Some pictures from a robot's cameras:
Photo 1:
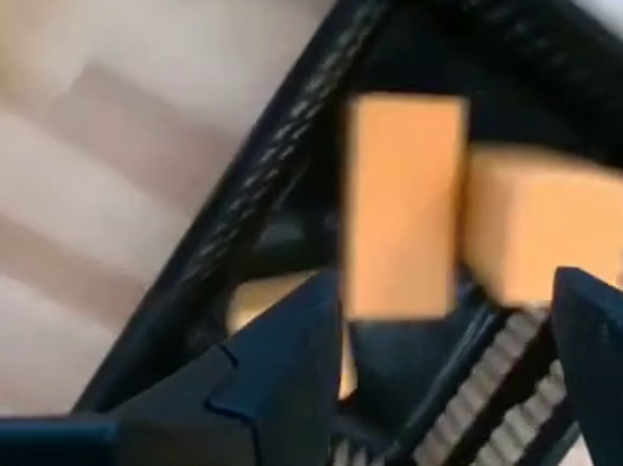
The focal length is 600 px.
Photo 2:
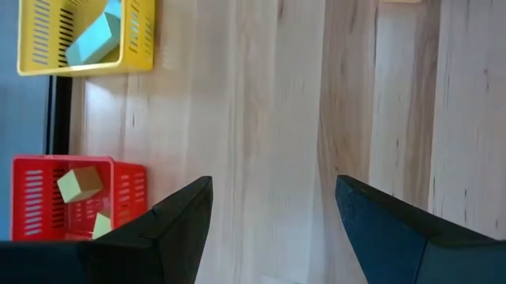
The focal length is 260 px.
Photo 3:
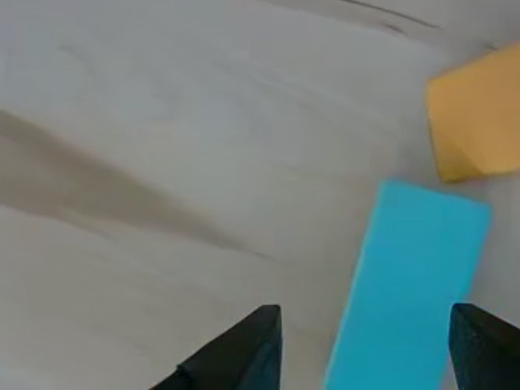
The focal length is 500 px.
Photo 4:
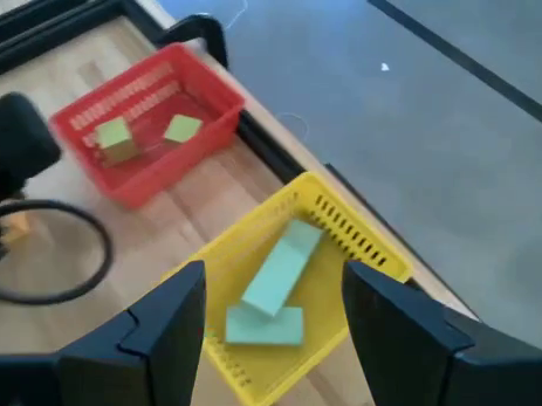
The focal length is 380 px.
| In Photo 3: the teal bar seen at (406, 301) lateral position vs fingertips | 10 mm to the right. |
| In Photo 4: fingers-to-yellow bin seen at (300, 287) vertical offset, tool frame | 119 mm down. |
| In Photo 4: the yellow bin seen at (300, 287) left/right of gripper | Right. |
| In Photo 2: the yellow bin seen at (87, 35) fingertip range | 305 mm. |
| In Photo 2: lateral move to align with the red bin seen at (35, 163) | 269 mm to the left. |
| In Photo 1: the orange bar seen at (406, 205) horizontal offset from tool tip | 9 mm to the left. |
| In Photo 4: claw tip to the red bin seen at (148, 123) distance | 335 mm. |
